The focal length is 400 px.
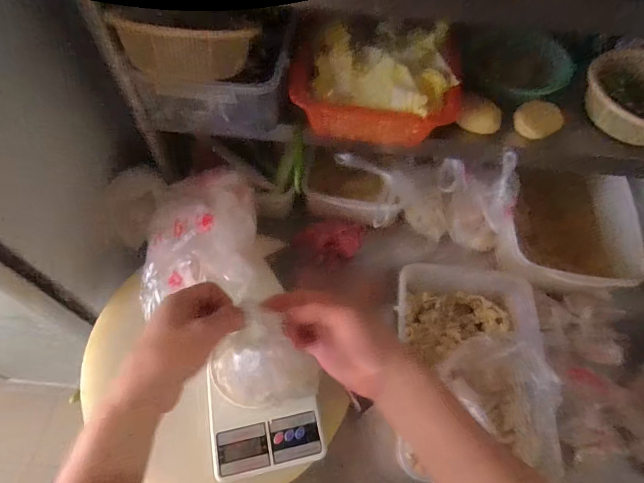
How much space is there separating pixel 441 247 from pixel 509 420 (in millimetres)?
323

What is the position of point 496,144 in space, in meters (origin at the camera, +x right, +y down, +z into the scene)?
(0.282, -0.156, 0.638)

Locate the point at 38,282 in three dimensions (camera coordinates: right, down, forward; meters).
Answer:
(-0.430, 0.062, 0.601)

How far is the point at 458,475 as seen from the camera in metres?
0.33

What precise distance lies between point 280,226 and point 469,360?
1.506 ft

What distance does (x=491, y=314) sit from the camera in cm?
68.2

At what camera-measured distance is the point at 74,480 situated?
0.27 meters

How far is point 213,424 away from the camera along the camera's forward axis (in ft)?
1.82

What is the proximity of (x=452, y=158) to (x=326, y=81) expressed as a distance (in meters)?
0.27

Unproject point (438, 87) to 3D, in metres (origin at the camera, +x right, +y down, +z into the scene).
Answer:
(0.158, -0.209, 0.535)

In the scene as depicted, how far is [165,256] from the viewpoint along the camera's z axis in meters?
0.59

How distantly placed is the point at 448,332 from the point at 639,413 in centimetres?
30.0

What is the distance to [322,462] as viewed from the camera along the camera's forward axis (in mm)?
626

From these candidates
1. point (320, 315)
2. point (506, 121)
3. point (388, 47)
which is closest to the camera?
point (320, 315)

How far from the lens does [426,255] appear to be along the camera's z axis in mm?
780

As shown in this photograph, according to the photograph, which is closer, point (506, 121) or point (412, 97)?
point (412, 97)

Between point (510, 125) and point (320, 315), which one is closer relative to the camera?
point (320, 315)

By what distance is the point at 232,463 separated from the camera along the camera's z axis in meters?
0.54

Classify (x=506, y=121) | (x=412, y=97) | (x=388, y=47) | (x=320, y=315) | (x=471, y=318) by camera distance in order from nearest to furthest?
(x=320, y=315)
(x=412, y=97)
(x=388, y=47)
(x=506, y=121)
(x=471, y=318)

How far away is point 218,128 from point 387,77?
0.828 ft

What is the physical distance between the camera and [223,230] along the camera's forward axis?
0.60m

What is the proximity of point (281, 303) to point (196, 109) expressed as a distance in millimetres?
354

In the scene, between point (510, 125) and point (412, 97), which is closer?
point (412, 97)
